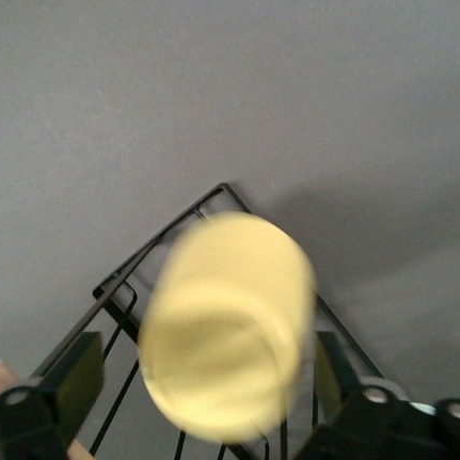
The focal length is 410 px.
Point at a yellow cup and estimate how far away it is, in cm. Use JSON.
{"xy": [227, 321], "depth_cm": 15.3}
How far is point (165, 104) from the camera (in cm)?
28.2
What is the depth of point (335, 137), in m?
0.274
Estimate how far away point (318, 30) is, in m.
0.260
